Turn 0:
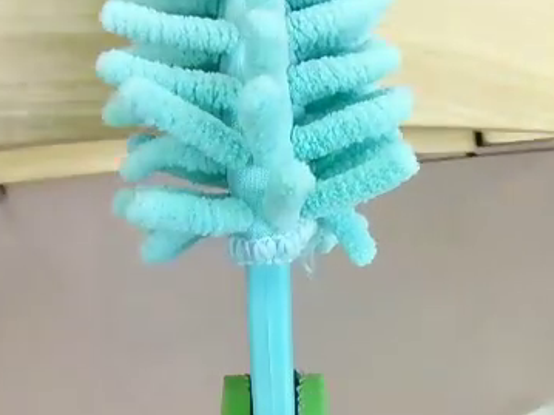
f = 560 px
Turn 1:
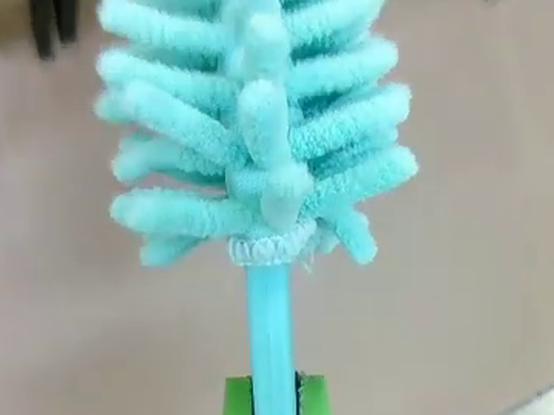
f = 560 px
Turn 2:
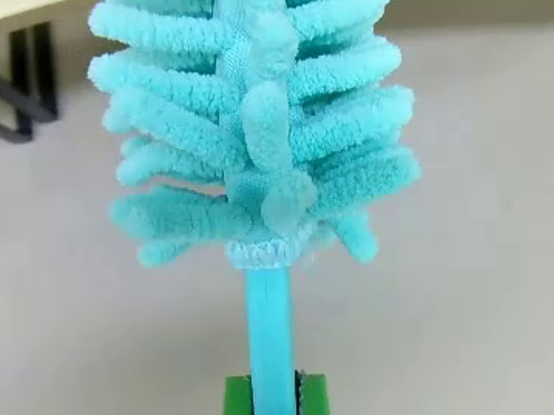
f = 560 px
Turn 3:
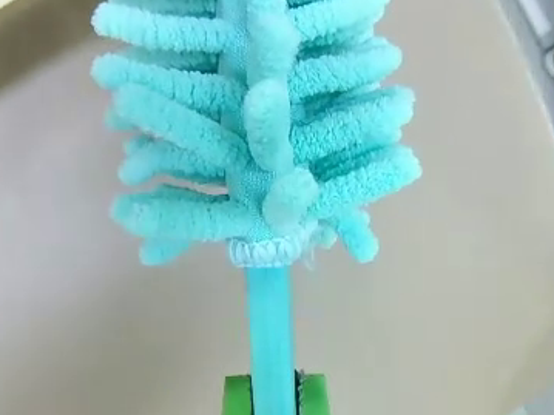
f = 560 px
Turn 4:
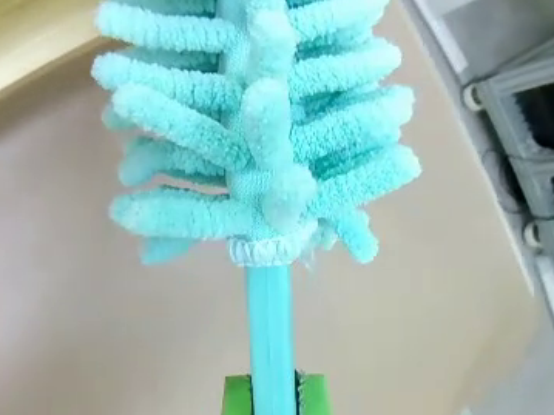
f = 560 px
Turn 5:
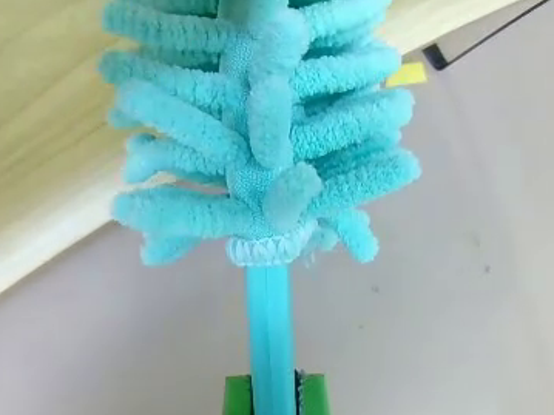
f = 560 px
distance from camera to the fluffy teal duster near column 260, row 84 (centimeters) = 9.9
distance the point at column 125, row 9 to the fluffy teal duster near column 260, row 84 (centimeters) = 3.0
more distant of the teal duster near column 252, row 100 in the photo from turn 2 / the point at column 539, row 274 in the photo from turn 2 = point at column 539, row 274 in the photo from turn 2
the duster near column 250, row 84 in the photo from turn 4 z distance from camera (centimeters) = 10.1
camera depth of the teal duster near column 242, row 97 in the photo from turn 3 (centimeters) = 10.3
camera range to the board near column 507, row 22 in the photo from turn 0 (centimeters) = 25.6
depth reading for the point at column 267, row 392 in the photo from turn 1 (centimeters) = 11.6
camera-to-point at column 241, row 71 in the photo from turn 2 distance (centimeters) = 10.2
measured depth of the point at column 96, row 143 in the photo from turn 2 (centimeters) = 32.7
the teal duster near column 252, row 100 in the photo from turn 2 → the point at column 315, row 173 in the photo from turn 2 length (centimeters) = 2.4
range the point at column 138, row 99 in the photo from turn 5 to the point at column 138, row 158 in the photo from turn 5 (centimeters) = 1.4
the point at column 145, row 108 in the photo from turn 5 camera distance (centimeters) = 9.8
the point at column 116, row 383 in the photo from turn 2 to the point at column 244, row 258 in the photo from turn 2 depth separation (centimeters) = 21.7
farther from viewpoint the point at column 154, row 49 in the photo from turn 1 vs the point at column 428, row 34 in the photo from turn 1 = point at column 428, row 34 in the photo from turn 1
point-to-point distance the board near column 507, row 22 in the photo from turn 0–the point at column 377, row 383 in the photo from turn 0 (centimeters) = 48.4
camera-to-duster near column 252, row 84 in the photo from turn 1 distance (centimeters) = 9.9
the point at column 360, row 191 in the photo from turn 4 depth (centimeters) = 11.6
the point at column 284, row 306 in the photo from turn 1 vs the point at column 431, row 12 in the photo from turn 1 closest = point at column 284, row 306 in the photo from turn 1
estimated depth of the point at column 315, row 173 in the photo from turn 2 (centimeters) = 11.6
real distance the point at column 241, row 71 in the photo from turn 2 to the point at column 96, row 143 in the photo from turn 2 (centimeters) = 24.8
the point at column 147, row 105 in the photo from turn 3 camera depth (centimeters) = 9.8
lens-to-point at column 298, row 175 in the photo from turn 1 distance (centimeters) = 10.4
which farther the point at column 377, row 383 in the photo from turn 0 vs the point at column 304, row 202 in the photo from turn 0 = point at column 377, row 383 in the photo from turn 0
